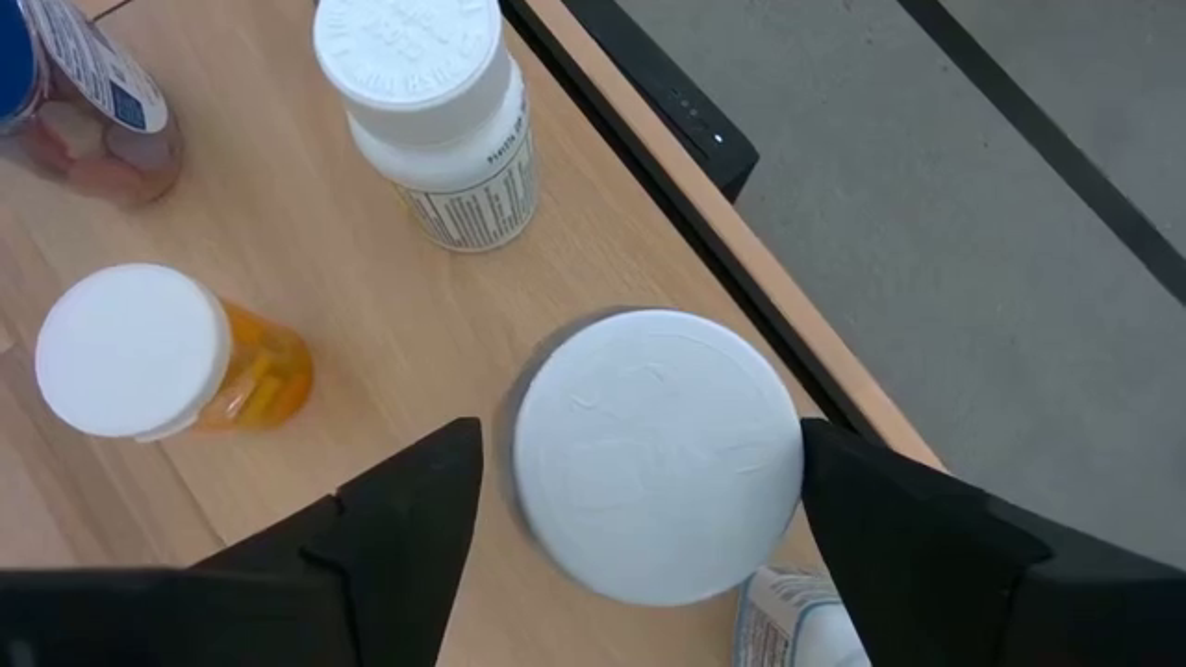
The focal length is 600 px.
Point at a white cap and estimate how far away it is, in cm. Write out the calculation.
Location: (134, 341)
Edge pixels: (45, 323), (221, 381)
Apparent size = √((221 - 45)² + (381 - 323)²) = 185 px
Real size ≈ 4.7 cm
Depth = focal length × real size / apparent size = 600 × 4.7 / 185 = 15.2 cm
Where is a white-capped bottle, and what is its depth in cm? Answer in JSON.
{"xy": [417, 63], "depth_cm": 13.7}
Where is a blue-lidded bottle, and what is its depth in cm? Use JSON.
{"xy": [88, 119], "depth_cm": 17.6}
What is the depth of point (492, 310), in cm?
22.5
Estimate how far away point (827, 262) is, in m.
1.15
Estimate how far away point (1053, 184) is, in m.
1.18
